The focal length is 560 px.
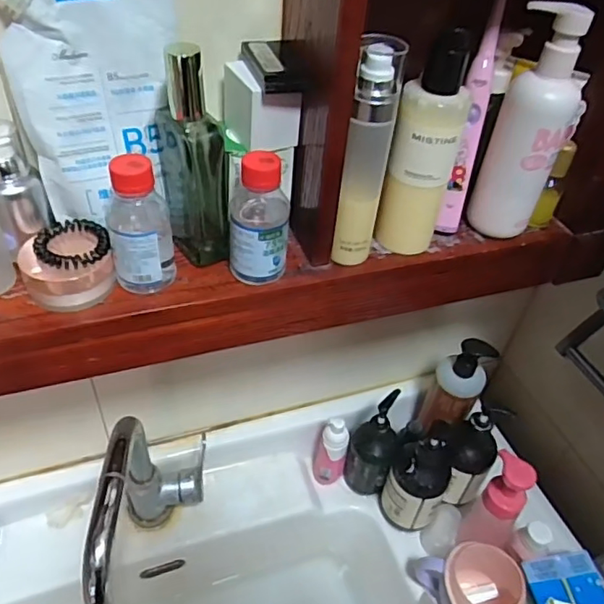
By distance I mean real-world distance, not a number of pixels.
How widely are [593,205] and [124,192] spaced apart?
42.3 cm

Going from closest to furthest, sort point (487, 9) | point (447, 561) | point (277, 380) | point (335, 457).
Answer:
point (487, 9) < point (447, 561) < point (335, 457) < point (277, 380)

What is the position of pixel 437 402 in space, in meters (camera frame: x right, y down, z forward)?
(0.179, 0.133, 0.736)

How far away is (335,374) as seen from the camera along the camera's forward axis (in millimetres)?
867

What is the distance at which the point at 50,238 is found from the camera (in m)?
0.419

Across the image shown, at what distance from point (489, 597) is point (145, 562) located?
0.432 meters

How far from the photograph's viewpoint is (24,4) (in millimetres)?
355

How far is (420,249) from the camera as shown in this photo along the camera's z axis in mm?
494

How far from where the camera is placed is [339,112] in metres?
0.379

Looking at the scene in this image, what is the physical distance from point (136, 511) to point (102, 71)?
1.737ft

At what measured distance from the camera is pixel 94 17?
0.374 metres

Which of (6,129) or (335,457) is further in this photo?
(335,457)

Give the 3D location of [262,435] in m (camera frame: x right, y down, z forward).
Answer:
(-0.054, 0.186, 0.774)

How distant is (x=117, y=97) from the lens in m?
0.405

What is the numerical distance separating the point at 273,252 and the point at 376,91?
13.5cm

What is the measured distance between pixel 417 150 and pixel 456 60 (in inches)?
2.59

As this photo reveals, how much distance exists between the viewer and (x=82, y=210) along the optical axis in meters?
0.425

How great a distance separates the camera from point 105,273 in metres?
0.417

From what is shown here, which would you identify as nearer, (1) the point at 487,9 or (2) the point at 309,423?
(1) the point at 487,9

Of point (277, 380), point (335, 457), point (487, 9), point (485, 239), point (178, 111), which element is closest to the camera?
point (178, 111)

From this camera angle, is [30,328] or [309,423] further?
[309,423]

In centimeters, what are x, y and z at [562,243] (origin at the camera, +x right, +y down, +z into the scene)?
(25.1, -5.6, 54.0)

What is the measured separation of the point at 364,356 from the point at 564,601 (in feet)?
1.334
